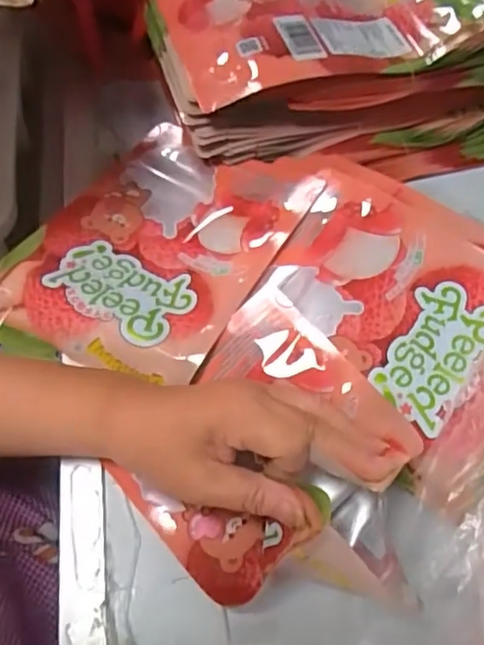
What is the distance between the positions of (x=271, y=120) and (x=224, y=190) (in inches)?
2.39

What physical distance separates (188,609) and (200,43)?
1.270ft

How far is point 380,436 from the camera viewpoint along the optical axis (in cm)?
35.5

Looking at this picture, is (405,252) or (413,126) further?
(413,126)

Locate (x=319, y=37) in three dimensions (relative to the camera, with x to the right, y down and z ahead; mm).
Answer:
(57, -203, 435)

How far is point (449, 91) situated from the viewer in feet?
1.475

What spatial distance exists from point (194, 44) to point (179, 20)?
0.027 meters

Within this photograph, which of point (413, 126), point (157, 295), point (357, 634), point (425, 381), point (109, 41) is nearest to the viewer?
point (357, 634)

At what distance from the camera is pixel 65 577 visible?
340mm

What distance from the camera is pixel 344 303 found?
14.95 inches

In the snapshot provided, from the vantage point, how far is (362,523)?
349mm

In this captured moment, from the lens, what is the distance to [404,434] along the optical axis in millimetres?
353

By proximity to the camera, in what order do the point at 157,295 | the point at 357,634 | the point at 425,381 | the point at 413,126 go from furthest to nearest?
1. the point at 413,126
2. the point at 157,295
3. the point at 425,381
4. the point at 357,634

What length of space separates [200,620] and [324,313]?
190mm

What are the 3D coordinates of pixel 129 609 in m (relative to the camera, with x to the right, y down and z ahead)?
(-0.060, 0.156, 0.331)

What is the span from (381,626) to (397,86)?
1.176ft

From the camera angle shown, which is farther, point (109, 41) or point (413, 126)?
point (109, 41)

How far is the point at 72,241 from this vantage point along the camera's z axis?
43.1 centimetres

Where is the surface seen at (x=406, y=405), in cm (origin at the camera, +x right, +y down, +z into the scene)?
(9.9, 5.0, 35.6)

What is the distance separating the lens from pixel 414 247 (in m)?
0.392

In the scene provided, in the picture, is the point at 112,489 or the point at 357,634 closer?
the point at 357,634

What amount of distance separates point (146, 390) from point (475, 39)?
33.5 centimetres

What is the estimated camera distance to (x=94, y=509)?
0.357 meters
